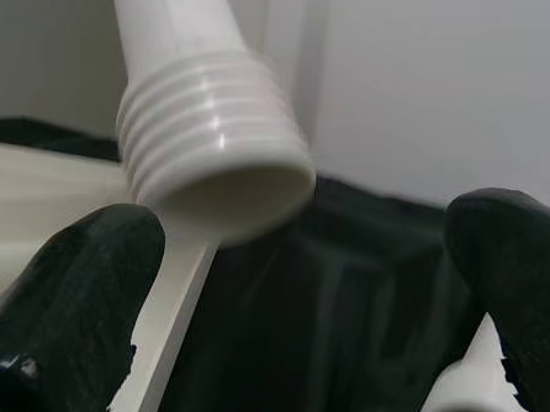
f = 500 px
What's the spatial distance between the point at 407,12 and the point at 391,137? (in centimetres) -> 12.0 centimetres.
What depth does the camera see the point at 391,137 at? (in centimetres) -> 49.3 centimetres.
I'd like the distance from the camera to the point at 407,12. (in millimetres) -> 466 millimetres.
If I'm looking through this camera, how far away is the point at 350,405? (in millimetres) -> 207 millimetres.
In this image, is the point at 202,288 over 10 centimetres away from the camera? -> Yes.
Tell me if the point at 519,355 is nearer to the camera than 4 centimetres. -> No.
